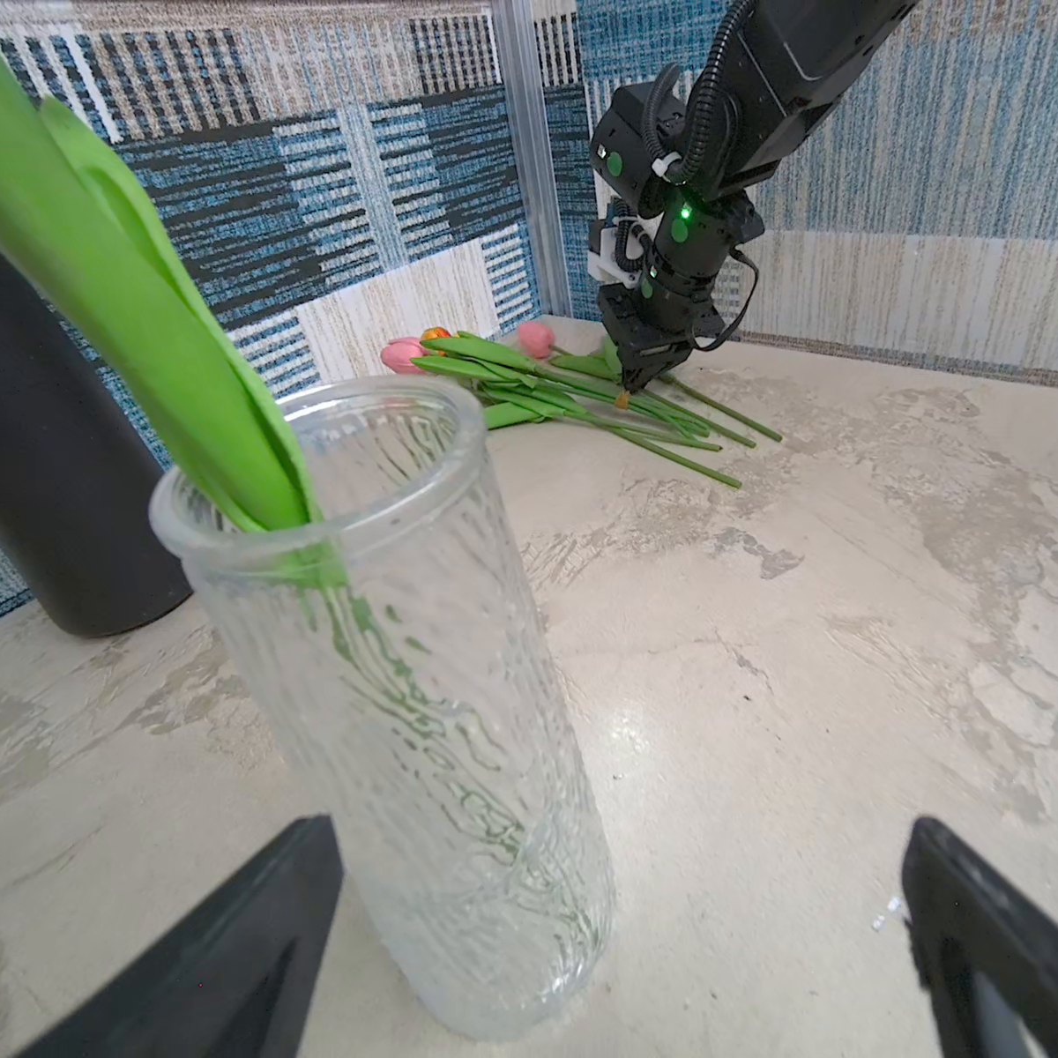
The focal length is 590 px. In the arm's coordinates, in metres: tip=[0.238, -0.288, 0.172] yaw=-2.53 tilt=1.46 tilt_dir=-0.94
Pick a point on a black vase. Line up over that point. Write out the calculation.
Black vase: at (39, 450)
Going straight down, the gripper lands: below the picture
Offset right in the picture: about -0.323 m
Offset up in the picture: about 0.248 m
Picture right, in the arm's axes = (cos(yaw), sin(yaw)) = (cos(-2.53), sin(-2.53)) = (-0.819, -0.574)
Picture up, in the arm's axes = (-sin(yaw), cos(yaw)) = (0.574, -0.819)
Move = offset right * picture right + offset up * picture up = -0.323 * (-0.819, -0.574) + 0.248 * (0.574, -0.819) = (0.407, -0.018) m
Target = tip + move = (0.238, -0.288) + (0.407, -0.018) = (0.645, -0.306) m
Length of the move = sqrt(0.407^2 + (-0.018)^2) = 0.407 m
Already lined up (within 0.02 m)? 0.407 >= 0.02, so no
